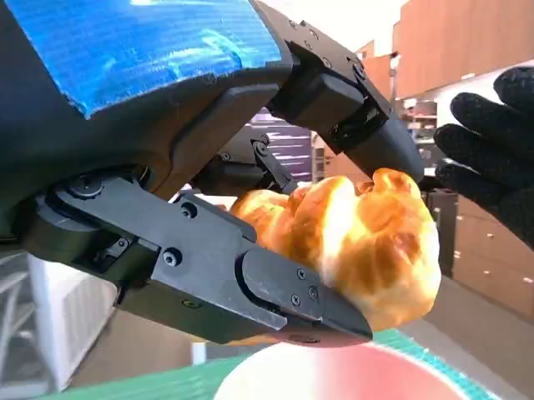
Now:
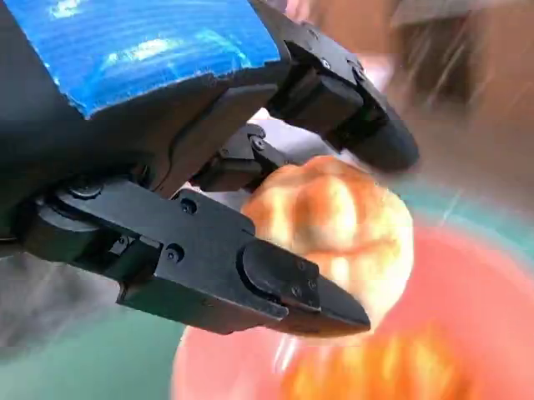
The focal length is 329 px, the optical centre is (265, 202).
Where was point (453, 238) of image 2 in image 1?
[427, 370]
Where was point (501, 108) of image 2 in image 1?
[475, 271]
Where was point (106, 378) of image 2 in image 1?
out of view
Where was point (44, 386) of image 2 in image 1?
out of view
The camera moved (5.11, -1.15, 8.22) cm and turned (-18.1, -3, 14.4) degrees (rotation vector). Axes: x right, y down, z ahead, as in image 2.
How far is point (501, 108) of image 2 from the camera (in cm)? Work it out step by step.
Same point in image 1: (475, 271)
Lens distortion: small
Without the rotation = (475, 271) rotated by (18.1, 3, -14.4) degrees = (500, 108)
Shift in x = 500 - 501 = -1 px, too small to triangulate
Estimated depth ~ 211.1 cm
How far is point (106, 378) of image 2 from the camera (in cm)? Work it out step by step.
Same point in image 1: out of view, so can't triangulate
Estimated depth ~ 30.8 cm
